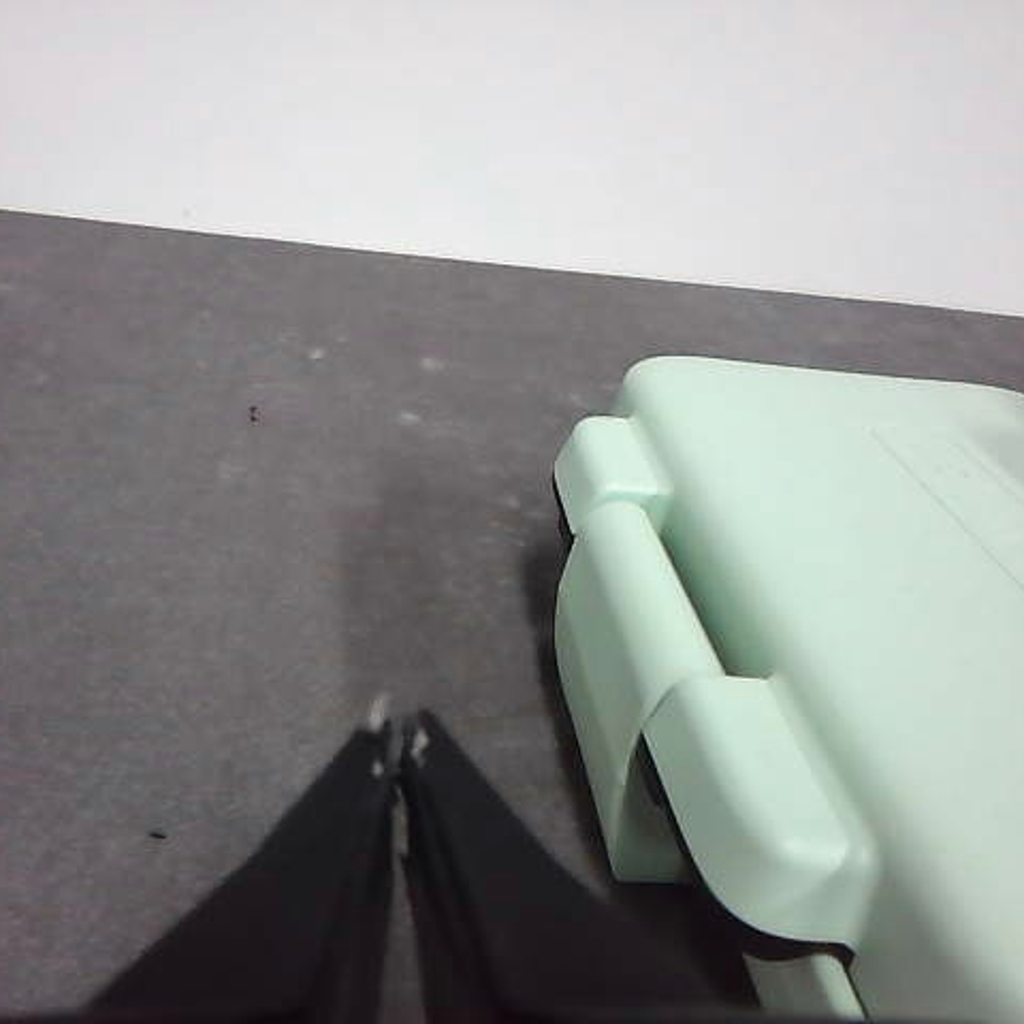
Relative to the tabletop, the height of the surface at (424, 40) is 136 mm.
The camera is 210 mm above the tabletop.
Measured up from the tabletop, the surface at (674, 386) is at 86 mm.
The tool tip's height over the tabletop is 120 mm.
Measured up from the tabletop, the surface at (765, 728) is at 77 mm.
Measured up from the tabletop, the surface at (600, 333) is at 0 mm.
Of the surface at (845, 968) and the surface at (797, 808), the surface at (797, 808) is higher.
